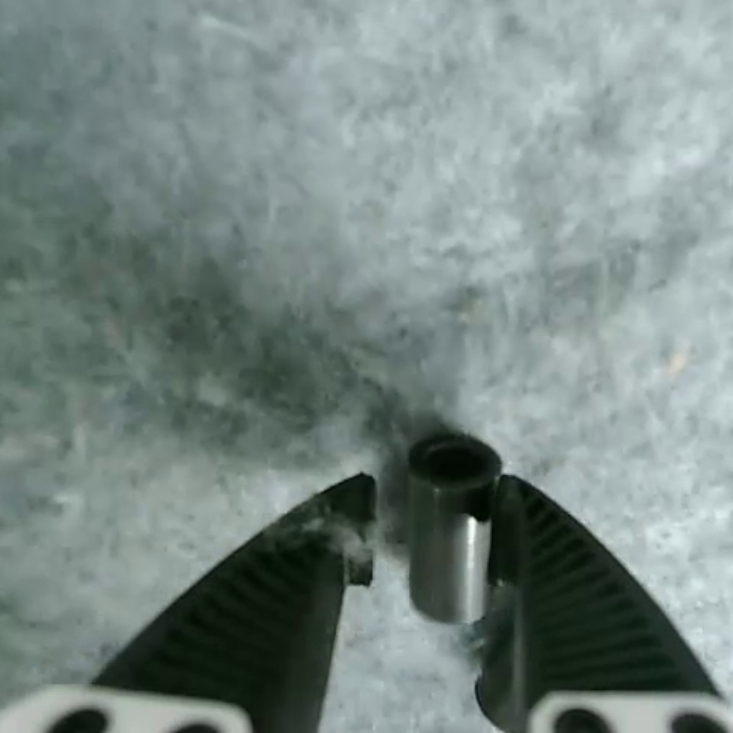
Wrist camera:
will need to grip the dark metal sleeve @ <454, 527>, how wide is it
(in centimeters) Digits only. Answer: 1.4
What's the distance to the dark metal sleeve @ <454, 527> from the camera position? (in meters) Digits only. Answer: 0.115
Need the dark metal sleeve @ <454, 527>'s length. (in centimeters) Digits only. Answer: 3.4
